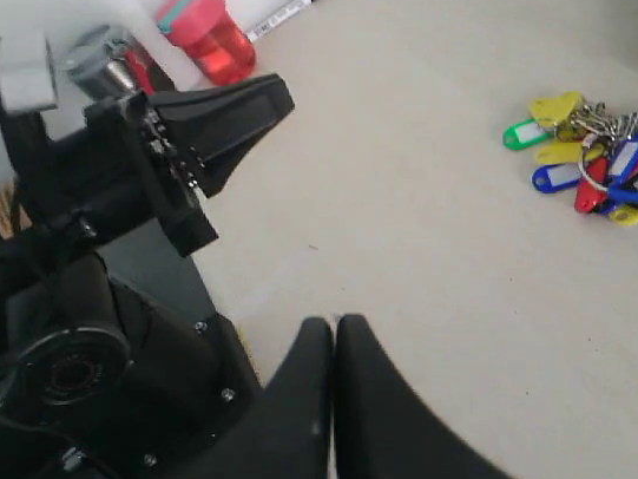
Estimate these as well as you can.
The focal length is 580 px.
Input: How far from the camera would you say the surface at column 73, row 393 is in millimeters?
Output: Around 341 mm.
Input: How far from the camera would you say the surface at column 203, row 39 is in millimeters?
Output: Around 672 mm.
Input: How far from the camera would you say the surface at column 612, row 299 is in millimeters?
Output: Around 358 mm.
